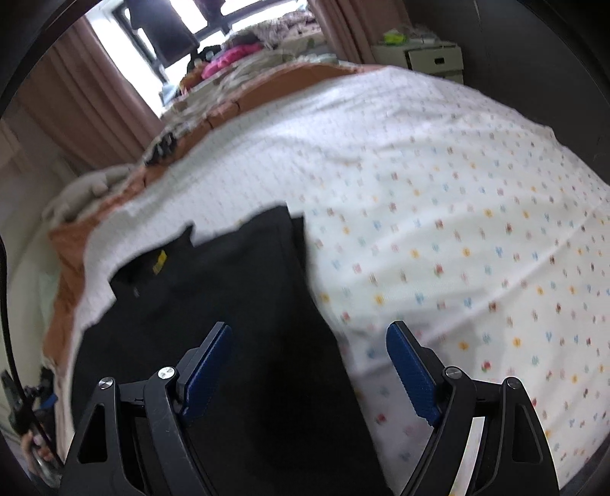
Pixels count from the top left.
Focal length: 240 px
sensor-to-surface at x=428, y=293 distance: 16.4 cm.
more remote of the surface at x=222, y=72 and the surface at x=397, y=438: The surface at x=222, y=72.
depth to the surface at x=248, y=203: 34.0 cm.
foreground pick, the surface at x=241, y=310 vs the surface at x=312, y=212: The surface at x=241, y=310.
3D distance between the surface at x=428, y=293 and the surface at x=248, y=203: 27.8 cm.
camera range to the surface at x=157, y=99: 138.6 cm.
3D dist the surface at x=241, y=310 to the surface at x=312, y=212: 13.7 cm.
